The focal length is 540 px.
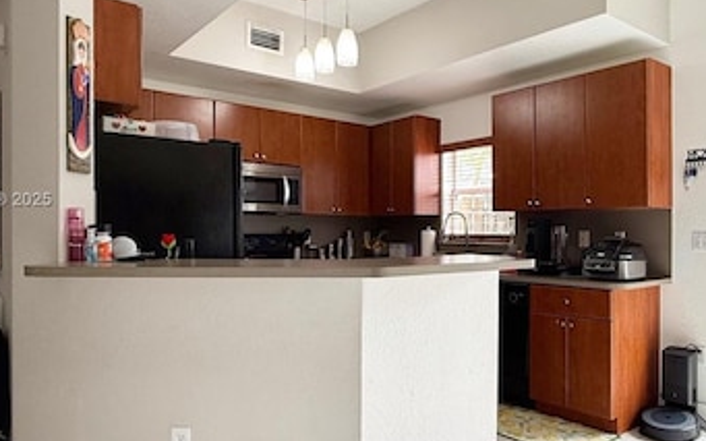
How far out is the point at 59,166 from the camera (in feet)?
7.53

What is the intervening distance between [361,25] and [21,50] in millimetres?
2979

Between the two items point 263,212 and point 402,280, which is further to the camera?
point 263,212

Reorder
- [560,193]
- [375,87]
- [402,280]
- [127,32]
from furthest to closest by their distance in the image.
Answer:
[375,87]
[560,193]
[127,32]
[402,280]

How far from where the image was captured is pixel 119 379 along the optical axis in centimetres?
226

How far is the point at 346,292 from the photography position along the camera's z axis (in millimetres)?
2089

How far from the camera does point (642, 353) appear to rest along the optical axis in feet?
10.9

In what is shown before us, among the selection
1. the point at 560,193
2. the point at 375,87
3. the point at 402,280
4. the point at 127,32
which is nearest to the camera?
the point at 402,280

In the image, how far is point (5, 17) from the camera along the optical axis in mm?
2635

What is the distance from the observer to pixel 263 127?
4.92m

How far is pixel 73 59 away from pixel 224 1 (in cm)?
101

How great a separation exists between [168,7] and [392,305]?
2.18 meters

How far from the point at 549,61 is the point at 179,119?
2907 mm

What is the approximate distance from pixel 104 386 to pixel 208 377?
396 mm

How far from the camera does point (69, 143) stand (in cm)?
234

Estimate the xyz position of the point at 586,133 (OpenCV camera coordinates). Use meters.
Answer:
(1.66, -0.61, 3.54)

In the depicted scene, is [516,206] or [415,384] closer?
[415,384]

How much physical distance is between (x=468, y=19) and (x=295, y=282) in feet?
8.59

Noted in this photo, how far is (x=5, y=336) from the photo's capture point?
2562 mm

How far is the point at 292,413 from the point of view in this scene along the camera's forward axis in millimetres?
2140

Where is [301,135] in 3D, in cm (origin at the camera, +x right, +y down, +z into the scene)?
(-43, -80, 513)

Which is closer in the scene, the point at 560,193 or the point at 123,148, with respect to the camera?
the point at 123,148

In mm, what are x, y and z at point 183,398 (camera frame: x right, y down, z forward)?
(-610, 667, 2212)
